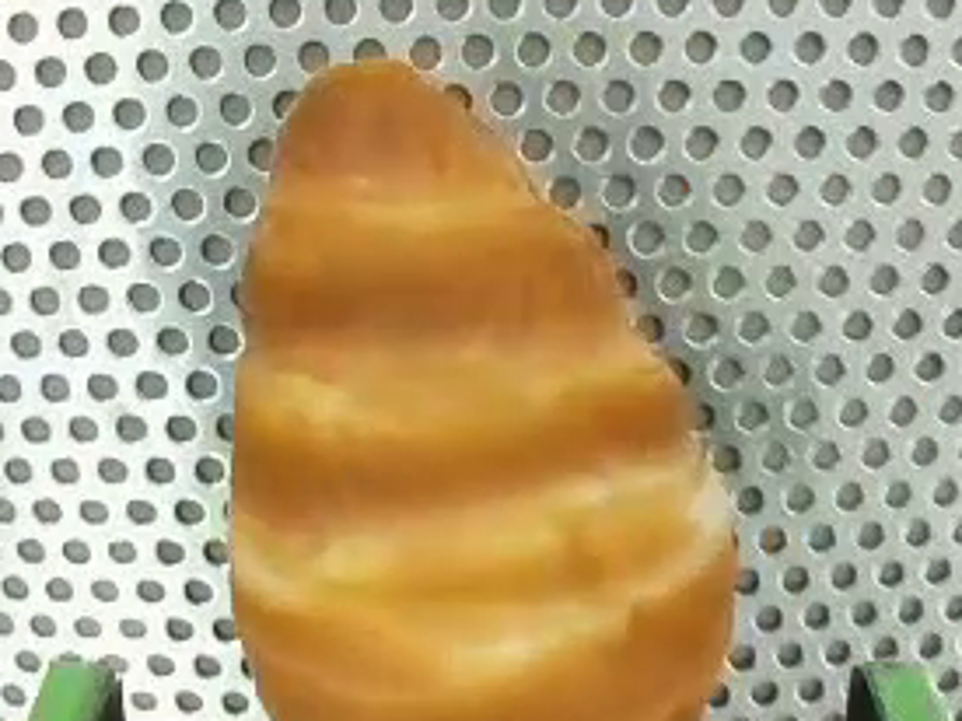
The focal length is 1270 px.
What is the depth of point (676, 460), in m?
0.16
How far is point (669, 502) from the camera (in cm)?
15.9
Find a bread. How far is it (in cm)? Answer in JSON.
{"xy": [481, 523], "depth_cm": 14.9}
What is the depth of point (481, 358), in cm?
15.2
